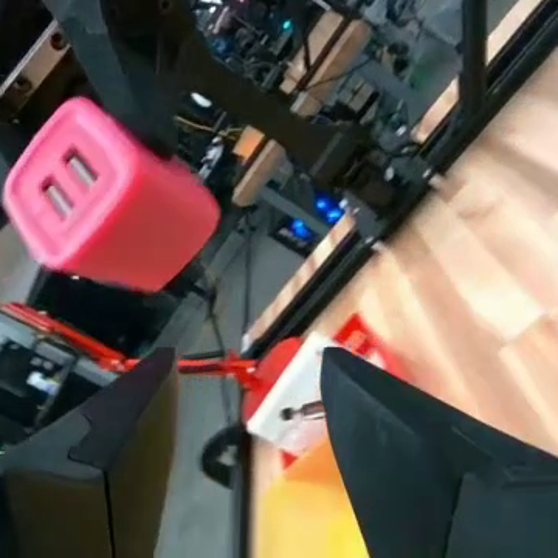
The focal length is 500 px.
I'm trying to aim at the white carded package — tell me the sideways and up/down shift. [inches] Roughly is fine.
3in right, then 10in down
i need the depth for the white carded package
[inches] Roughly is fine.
Roughly 19in
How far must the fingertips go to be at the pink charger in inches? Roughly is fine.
Roughly 2in
